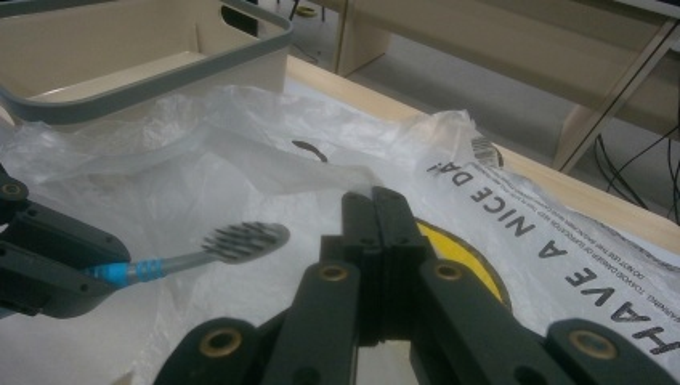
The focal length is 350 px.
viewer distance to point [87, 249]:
0.14 m
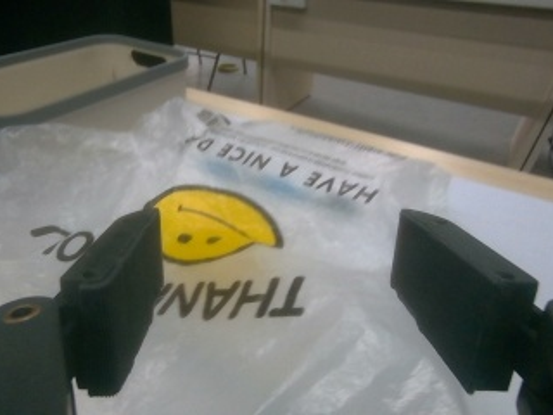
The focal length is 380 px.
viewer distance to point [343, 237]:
0.32 m
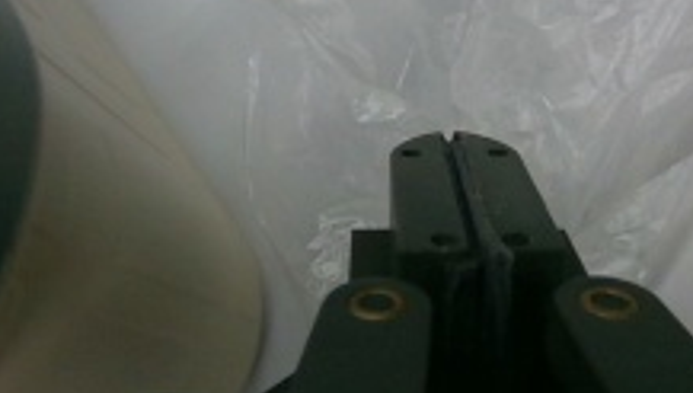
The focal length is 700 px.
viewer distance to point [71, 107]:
0.09 m
